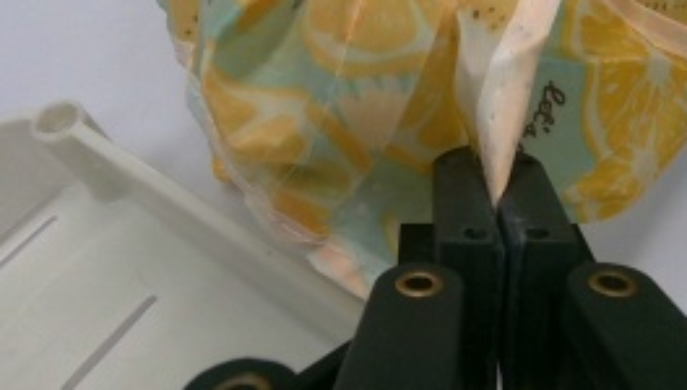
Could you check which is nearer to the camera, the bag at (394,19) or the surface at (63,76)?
The bag at (394,19)
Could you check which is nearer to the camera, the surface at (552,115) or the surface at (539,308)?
The surface at (539,308)
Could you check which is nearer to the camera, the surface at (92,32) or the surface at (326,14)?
The surface at (326,14)
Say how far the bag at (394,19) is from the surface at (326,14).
1.4 centimeters
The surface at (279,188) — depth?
12.5 centimeters
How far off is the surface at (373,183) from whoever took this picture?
12.5 centimeters
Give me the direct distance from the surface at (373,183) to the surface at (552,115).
4.1 centimeters
